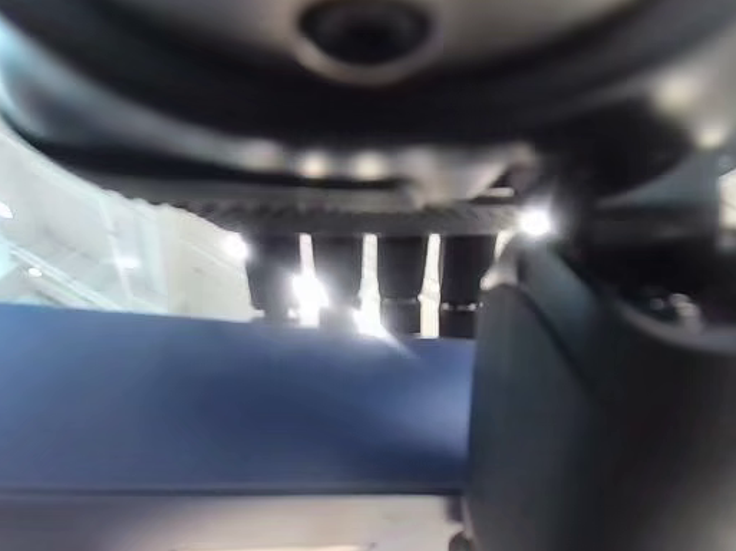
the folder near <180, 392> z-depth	3 inches
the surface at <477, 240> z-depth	4 inches
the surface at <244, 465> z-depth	3 inches
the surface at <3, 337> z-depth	3 inches
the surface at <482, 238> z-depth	4 inches
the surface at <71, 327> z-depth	3 inches
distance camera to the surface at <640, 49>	2 inches
